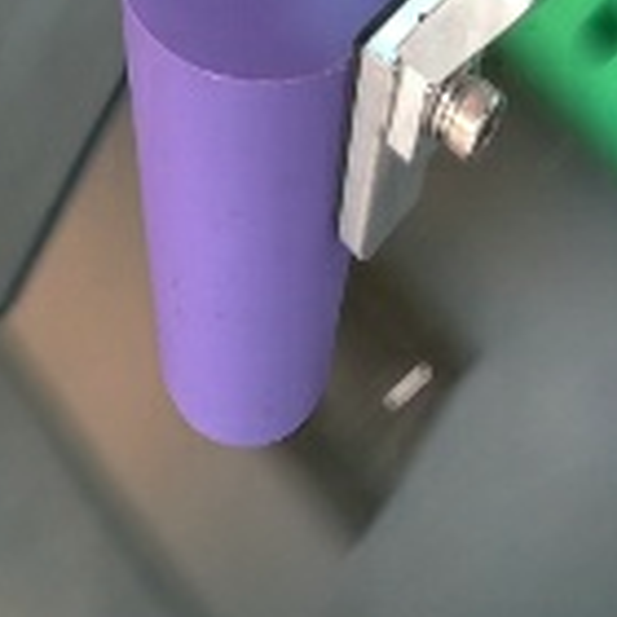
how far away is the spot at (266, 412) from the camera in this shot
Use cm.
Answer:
17.0
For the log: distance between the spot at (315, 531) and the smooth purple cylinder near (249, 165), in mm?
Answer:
363
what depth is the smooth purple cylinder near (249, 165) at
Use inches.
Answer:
4.6
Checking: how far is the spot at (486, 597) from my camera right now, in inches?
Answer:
16.7
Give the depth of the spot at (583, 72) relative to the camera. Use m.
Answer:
0.360
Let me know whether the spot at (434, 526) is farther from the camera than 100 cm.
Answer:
no
